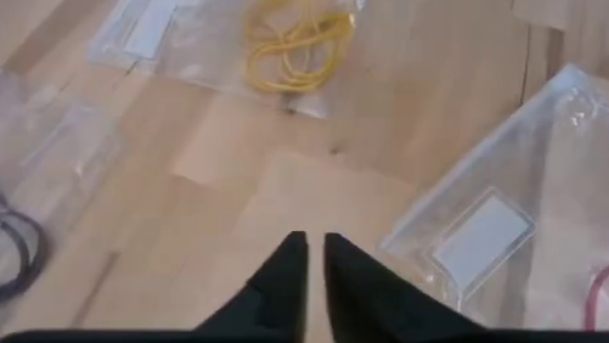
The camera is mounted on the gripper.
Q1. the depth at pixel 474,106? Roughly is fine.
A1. Roughly 22 centimetres.

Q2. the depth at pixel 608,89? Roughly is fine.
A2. Roughly 23 centimetres.

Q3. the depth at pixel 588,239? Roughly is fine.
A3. Roughly 19 centimetres.

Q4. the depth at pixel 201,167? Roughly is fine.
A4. Roughly 20 centimetres.

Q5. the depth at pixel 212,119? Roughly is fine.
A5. Roughly 21 centimetres.

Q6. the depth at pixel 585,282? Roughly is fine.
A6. Roughly 18 centimetres.

